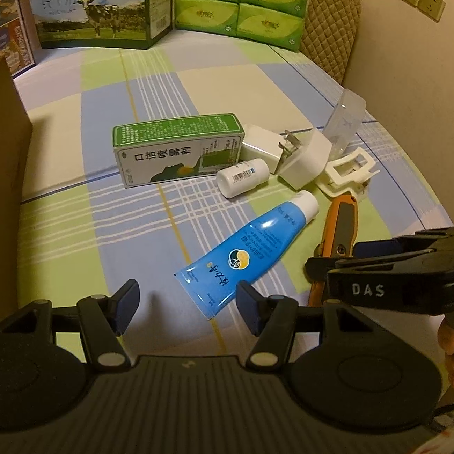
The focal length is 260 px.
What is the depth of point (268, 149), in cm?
24.8
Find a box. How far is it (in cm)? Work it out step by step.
Pixel: (186, 147)
Edge pixels: (115, 157), (243, 137)
Size in pixels = sqrt((243 - 115)^2 + (157 - 137)^2) = 130 px
True size ≈ 11.3 cm
Depth = focal length * true size / size in pixels = 260 * 11.3 / 130 = 22.6 cm
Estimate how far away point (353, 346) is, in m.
0.057
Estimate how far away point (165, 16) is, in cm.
39.3
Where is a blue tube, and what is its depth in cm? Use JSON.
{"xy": [244, 257], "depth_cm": 20.7}
